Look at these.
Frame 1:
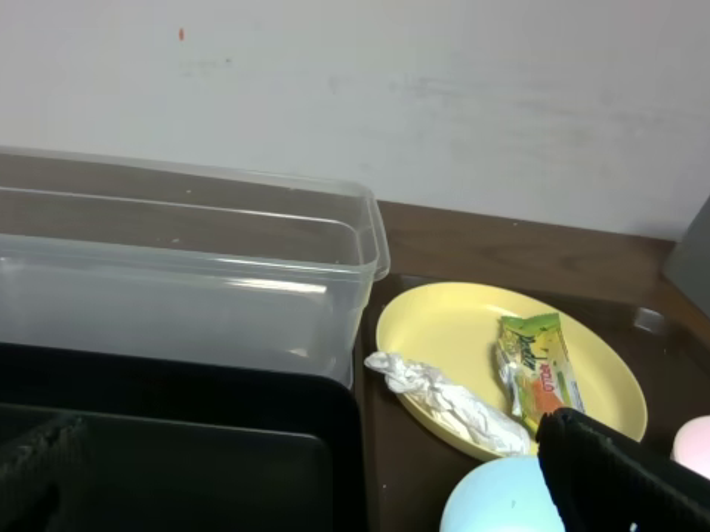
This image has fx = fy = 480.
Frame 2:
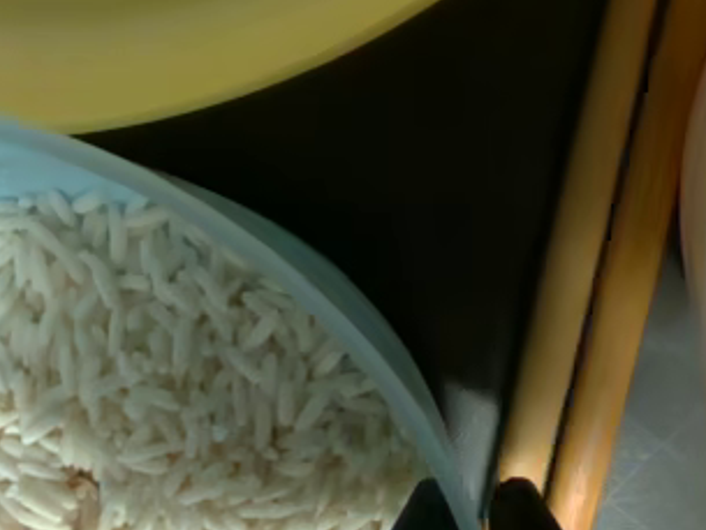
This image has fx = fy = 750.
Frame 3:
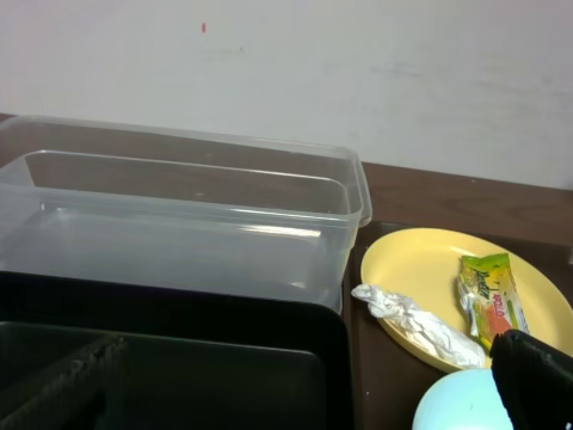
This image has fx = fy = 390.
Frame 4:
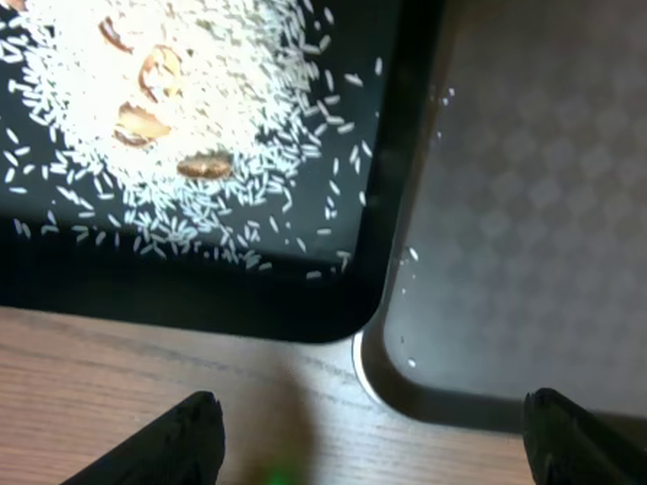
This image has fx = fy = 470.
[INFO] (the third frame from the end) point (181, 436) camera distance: 4.3 in
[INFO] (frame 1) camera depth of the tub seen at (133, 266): 9.7 in
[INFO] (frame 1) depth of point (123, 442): 10.3 in
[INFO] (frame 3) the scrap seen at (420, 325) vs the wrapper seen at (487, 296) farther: the wrapper
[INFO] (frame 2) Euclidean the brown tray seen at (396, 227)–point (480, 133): 0.7 in
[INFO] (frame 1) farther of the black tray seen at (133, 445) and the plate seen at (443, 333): the plate
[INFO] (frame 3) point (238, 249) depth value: 11.2 in
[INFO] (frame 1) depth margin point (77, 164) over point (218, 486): 4.1 in
